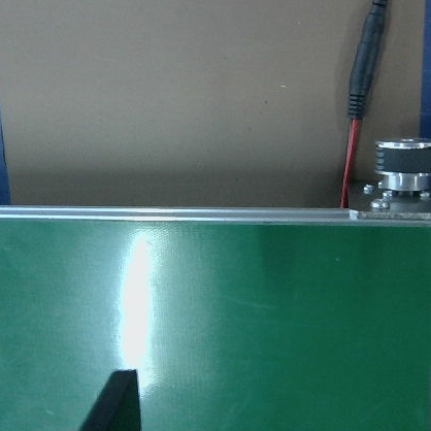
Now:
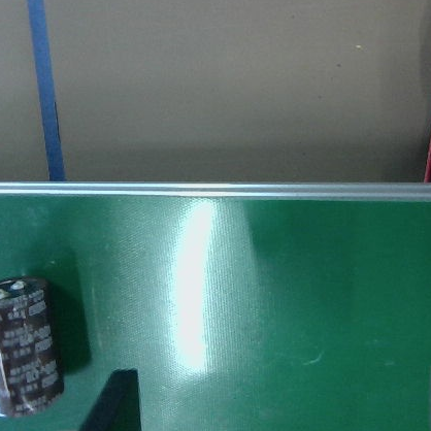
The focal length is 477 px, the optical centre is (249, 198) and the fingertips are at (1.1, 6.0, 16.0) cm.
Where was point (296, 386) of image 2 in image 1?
[253, 387]
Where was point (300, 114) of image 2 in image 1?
[233, 144]
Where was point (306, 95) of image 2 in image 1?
[238, 127]
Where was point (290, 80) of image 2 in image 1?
[223, 114]
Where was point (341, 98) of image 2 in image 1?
[269, 131]
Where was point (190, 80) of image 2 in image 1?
[133, 111]
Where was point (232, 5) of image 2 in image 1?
[170, 45]
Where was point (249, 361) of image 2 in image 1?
[208, 366]
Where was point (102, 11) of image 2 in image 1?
[49, 45]
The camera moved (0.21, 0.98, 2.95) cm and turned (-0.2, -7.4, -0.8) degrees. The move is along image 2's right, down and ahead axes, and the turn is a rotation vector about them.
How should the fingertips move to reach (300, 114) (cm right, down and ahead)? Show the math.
Match in image 1: (233, 144)
Lens distortion: small
Without the rotation = (233, 144) rotated by (0.2, 7.4, 0.8) degrees = (296, 142)
Disparity in y = 142 - 114 = 28 px
Pixels from centre = 142 - 198 = -56 px
Depth = (focal length * move down - pixels from centre * move ahead) / disparity = (477 * 0.98 - (-56) * 2.95) / 28 = (467.46 - (-165.2)) / 28 = 632.66 / 28 = 22.6 cm
Right of the camera = (x - centre x) * depth / focal length = (300 - 249) * 22.6 / 477 = 2.4 cm
Down from the camera = (y - centre y) * depth / focal length = (114 - 198) * 22.6 / 477 = -4.0 cm
Offset = (right, down, depth) - fingertips = (2.4, -4.0, 22.6) - (1.1, 6.0, 16.0) = (1.3, -10.0, 6.6) cm
If I closed now, would that point be between the fingertips? no
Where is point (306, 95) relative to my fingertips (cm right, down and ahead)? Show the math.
Match in image 1: (238, 127)
Lens distortion: small
Without the rotation = (238, 127) rotated by (0.2, 7.4, 0.8) degrees = (301, 125)
Disparity in y = 125 - 95 = 30 px
Pixels from centre = 125 - 198 = -73 px
Depth = (focal length * move down - pixels from centre * move ahead) / disparity = (477 * 0.98 - (-73) * 2.95) / 30 = (467.46 - (-215.35)) / 30 = 682.81 / 30 = 22.8 cm
Right of the camera = (x - centre x) * depth / focal length = (306 - 249) * 22.8 / 477 = 2.7 cm
Down from the camera = (y - centre y) * depth / focal length = (95 - 198) * 22.8 / 477 = -4.9 cm
Offset = (right, down, depth) - fingertips = (2.7, -4.9, 22.8) - (1.1, 6.0, 16.0) = (1.6, -10.9, 6.8) cm
If I closed now, would that point be between the fingertips? no
